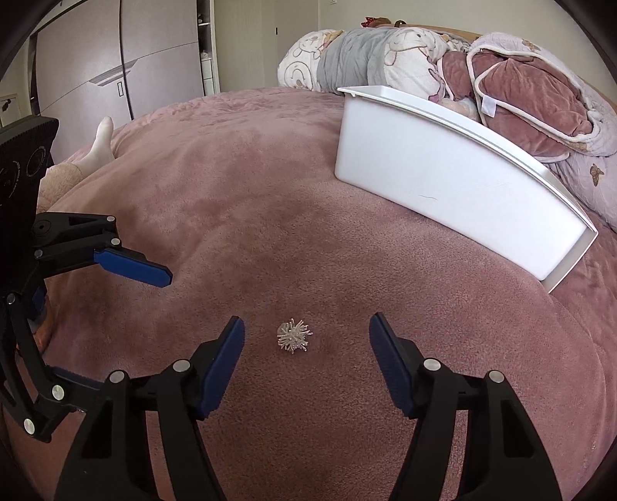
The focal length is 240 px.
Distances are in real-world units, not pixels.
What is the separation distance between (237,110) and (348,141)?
67.7 cm

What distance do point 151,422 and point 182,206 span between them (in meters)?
0.180

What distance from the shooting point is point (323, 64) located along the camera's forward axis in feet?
2.695

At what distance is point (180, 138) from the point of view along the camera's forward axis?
1.151ft

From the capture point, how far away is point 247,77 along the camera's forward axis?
213.7cm

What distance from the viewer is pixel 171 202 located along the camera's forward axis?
19.5 centimetres

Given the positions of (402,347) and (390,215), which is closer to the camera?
(402,347)

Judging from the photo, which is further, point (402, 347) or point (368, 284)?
point (368, 284)

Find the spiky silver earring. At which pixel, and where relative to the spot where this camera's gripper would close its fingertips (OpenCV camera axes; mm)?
(294, 335), offset (-9, 10, 5)

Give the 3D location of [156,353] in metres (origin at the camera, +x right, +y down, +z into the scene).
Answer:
(-0.095, 0.061, 0.116)

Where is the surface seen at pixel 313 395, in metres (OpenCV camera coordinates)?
(0.003, 0.072, 0.108)

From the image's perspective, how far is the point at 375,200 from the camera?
22.4 centimetres

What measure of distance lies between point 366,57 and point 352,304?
0.921 m

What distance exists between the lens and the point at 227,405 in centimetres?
10.1

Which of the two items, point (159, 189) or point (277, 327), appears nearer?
point (277, 327)

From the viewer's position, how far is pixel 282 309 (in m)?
0.147

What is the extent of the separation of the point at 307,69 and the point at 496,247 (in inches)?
45.63

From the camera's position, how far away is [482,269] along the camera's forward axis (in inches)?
6.55
